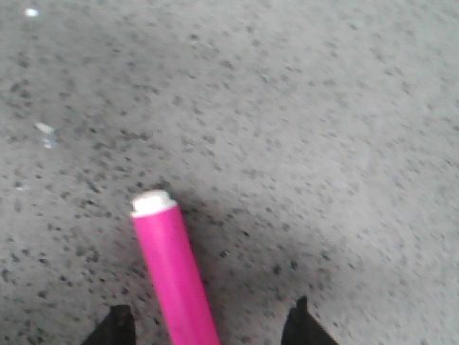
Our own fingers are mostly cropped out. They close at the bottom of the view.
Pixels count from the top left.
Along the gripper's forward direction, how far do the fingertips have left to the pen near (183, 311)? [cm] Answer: Still 3.4 cm.
